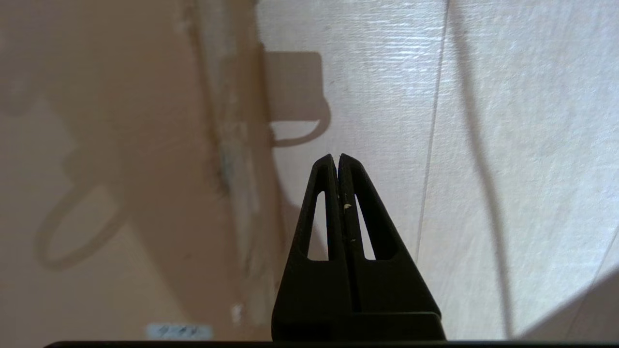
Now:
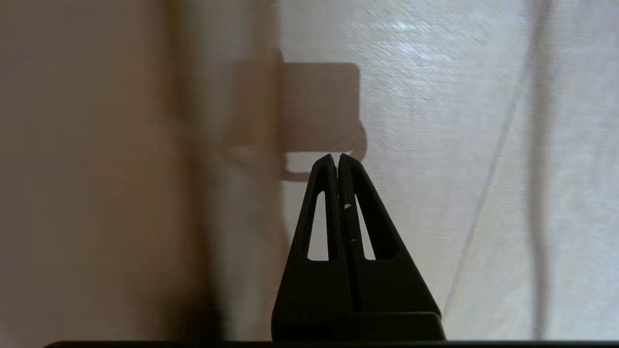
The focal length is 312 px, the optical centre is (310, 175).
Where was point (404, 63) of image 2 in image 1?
[354, 48]
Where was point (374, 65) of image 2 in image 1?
[332, 52]
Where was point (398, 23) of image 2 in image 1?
[347, 16]
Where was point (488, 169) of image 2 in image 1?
[429, 130]
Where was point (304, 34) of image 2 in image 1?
[279, 31]
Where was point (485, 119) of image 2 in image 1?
[420, 89]
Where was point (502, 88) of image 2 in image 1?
[429, 64]
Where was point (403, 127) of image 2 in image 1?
[359, 98]
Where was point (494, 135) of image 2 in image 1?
[429, 101]
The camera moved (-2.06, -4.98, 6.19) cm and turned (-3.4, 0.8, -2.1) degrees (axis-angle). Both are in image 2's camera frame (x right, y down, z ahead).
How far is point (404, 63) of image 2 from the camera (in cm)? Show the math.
Same point in image 1: (354, 48)
Lens distortion: small
With the camera's turn undone = (354, 48) rotated by (3.4, -0.8, 2.1) degrees = (356, 28)
Parallax in x = 356 − 404 = -48 px
Pixels from centre = 356 − 310 = 46 px
Depth = (focal length × move right − pixels from centre × move ahead) ÷ parallax = (312 × (-2.06) − 46 × 6.19) ÷ (-48) = (-642.72 − 284.74) ÷ (-48) = -927.46 ÷ (-48) = 19.3 cm
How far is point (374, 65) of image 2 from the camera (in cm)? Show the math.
Same point in image 1: (332, 52)
Lens distortion: small
With the camera's turn undone = (332, 52) rotated by (3.4, -0.8, 2.1) degrees = (333, 31)
Parallax in x = 333 − 374 = -41 px
Pixels from centre = 333 − 310 = 23 px
Depth = (focal length × move right − pixels from centre × move ahead) ÷ parallax = (312 × (-2.06) − 23 × 6.19) ÷ (-41) = (-642.72 − 142.37) ÷ (-41) = -785.09 ÷ (-41) = 19.1 cm
